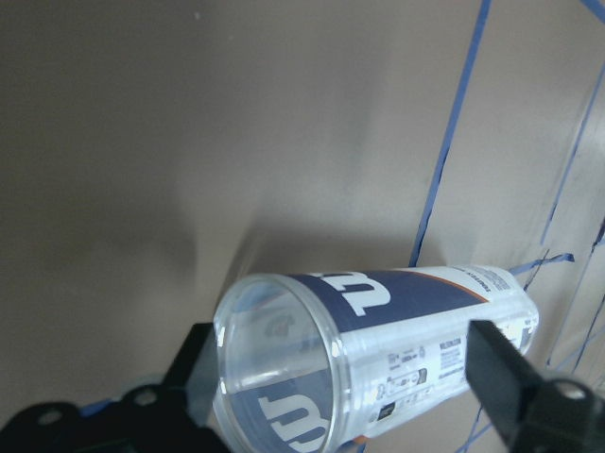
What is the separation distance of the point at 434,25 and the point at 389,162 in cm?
7.3

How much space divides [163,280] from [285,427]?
0.076m

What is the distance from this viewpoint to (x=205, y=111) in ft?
0.519

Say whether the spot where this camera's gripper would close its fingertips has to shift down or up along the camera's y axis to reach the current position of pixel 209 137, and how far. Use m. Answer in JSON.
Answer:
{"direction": "up", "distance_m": 0.071}

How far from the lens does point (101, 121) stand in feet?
0.447

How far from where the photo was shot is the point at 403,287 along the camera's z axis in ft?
0.660

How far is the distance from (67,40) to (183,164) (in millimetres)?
52

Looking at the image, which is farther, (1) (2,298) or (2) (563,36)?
(2) (563,36)

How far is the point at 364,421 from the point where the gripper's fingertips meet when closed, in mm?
34

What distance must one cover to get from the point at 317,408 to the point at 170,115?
12.7 centimetres

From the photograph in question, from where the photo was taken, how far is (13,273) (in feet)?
0.440

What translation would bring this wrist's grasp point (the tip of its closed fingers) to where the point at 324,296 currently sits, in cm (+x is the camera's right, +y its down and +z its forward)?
(-0.6, -1.1, 0.7)

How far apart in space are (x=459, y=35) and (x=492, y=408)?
20.2 centimetres

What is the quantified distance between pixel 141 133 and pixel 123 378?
3.82 inches

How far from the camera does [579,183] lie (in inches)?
19.03

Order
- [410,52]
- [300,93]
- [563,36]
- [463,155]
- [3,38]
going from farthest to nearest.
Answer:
[563,36] > [463,155] > [410,52] > [300,93] > [3,38]

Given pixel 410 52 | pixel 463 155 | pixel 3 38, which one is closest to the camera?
pixel 3 38

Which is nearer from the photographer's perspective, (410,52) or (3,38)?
(3,38)

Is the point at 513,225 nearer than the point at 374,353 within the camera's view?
No

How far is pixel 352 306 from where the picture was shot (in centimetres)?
16.9

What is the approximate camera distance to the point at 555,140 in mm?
392

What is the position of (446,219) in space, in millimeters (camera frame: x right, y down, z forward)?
(95, -4, 307)

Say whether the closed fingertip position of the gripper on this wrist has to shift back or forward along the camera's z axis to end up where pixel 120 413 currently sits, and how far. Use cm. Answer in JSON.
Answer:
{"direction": "back", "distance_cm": 5.7}

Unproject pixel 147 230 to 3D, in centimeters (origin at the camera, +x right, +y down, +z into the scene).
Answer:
(-5.8, 0.2, 15.9)

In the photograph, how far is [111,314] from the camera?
16.1 centimetres

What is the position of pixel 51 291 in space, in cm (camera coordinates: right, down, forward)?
(-8.4, 2.2, 14.4)

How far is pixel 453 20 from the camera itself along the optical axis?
0.236m
